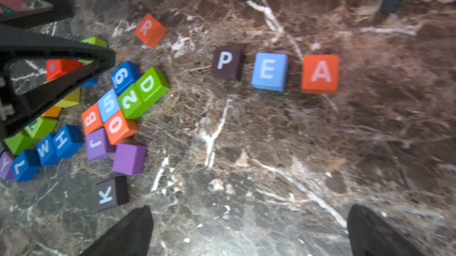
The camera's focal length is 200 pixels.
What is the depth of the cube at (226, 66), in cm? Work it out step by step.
Real size: about 3.4 cm
Edges: (225, 79), (230, 45)
Size in the image = sqrt((230 - 225)^2 + (79 - 45)^2) = 34 px
Distance from the camera = focal length * real size / size in the image = 200 * 3.4 / 34 = 20.0 cm
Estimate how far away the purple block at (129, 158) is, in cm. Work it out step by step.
Real size: about 3.4 cm
Edges: (114, 156), (143, 161)
Size in the image = sqrt((143 - 114)^2 + (161 - 156)^2) = 29 px
Distance from the camera = focal length * real size / size in the image = 200 * 3.4 / 29 = 23.4 cm
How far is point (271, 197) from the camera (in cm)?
18.7
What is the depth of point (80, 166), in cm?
26.9
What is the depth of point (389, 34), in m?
0.180
